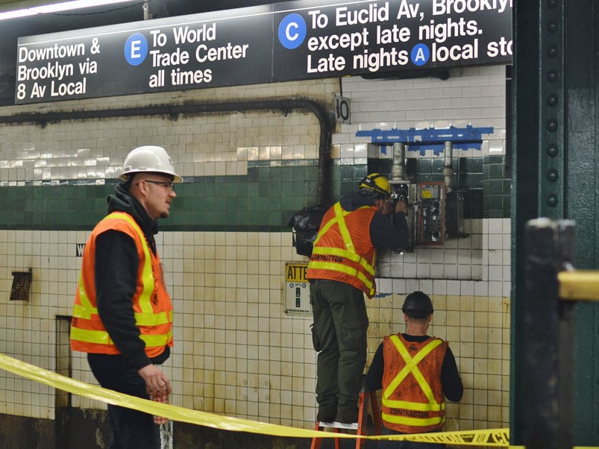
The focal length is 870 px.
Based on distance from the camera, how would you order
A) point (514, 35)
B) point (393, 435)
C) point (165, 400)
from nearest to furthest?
point (514, 35) → point (165, 400) → point (393, 435)

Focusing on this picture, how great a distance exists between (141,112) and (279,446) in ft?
10.9

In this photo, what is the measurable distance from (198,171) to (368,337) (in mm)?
2231

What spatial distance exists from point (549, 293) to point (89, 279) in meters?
3.16

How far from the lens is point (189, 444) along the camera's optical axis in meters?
7.91

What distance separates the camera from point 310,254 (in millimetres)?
7343

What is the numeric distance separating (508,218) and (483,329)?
89cm

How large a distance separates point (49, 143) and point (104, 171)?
0.74m

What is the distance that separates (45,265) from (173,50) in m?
3.11

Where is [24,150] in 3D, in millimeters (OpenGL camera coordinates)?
(-2812, 758, -8885)

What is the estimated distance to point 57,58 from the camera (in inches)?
281

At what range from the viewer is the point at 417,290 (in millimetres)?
6960

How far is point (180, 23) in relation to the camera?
21.7ft

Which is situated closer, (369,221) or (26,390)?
(369,221)

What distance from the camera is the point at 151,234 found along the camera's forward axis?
488cm

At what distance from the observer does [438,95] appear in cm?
689

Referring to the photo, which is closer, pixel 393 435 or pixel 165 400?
pixel 165 400

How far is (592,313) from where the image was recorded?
328 cm

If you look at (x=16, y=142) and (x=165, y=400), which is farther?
(x=16, y=142)

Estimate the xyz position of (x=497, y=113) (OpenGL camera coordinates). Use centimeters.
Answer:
(153, 86, -669)

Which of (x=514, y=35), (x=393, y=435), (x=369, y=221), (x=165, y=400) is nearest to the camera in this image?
(x=514, y=35)

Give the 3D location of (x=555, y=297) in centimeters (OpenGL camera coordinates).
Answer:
(60, -17, -204)

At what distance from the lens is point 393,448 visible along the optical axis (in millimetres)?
5987
